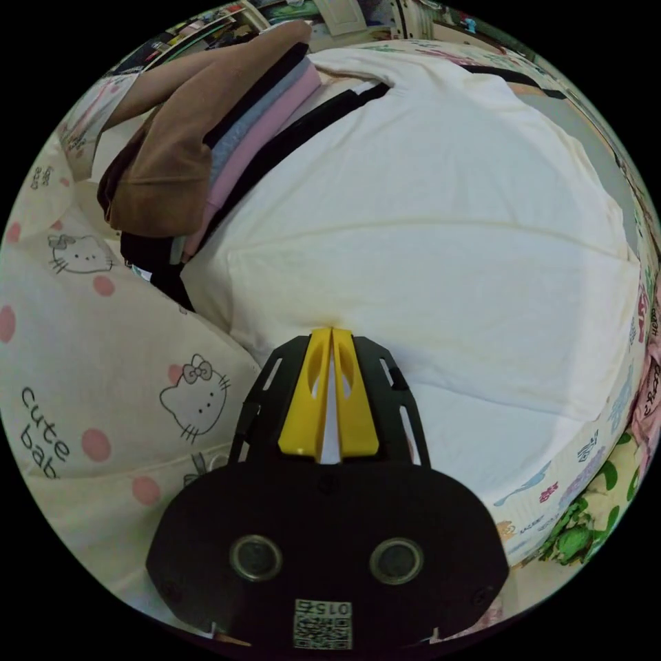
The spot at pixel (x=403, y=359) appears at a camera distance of 16 cm.
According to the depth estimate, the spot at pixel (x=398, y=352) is 17 cm from the camera.
